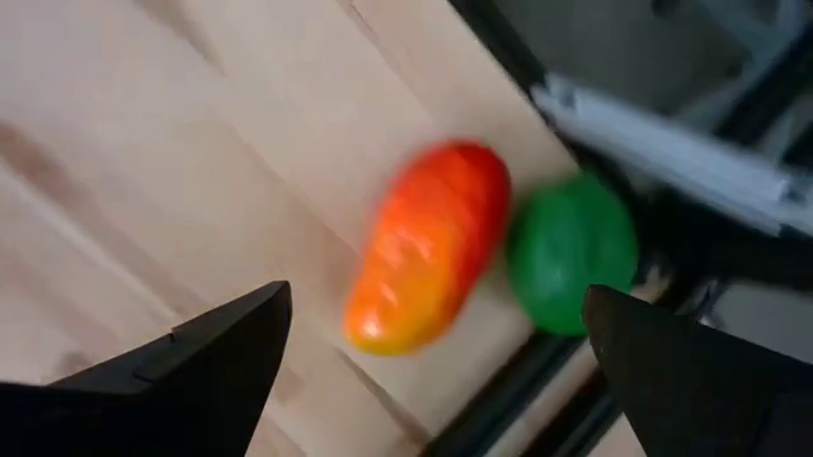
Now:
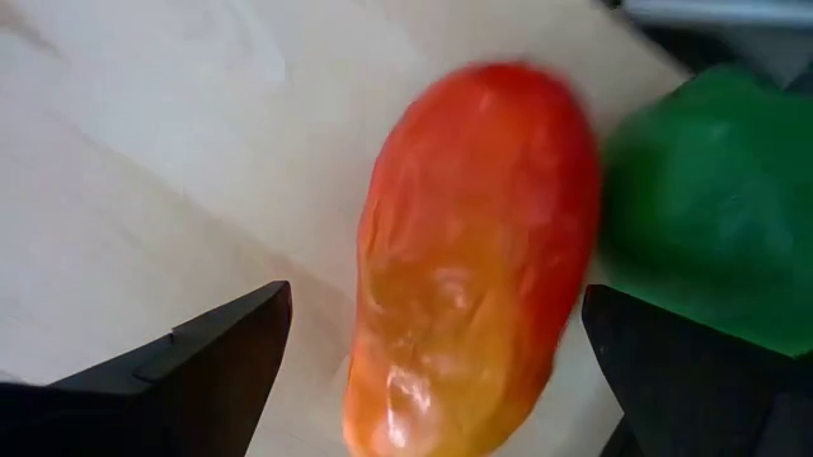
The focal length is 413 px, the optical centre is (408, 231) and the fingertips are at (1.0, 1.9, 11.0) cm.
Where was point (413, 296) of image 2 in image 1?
[402, 250]
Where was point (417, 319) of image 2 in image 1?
[401, 261]
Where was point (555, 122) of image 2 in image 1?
[494, 181]
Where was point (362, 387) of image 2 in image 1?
[361, 295]
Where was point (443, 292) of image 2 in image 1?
[418, 250]
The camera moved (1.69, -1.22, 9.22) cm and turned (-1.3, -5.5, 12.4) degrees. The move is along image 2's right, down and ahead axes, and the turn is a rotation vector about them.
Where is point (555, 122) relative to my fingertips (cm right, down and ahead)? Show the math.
In image 1: (494, 181)
Lens distortion: small
Without the rotation = (494, 181) rotated by (1.3, 5.5, -12.4) degrees = (522, 148)
Shift in x = 522 - 555 = -33 px
Pixels from centre = 522 - 408 = 114 px
Depth = (focal length * move right - pixels from centre * move ahead) / shift = (413 * 1.69 - 114 * 9.22) / (-33) = (697.97 - 1051.08) / (-33) = -353.11 / (-33) = 10.7 cm
Right of the camera = (x - centre x) * depth / focal length = (555 - 408) * 10.7 / 413 = 3.8 cm
Down from the camera = (y - centre y) * depth / focal length = (122 - 231) * 10.7 / 413 = -2.8 cm
Offset = (right, down, depth) - fingertips = (3.8, -2.8, 10.7) - (1.0, 1.9, 11.0) = (2.8, -4.7, -0.3) cm
Between the fingers? no
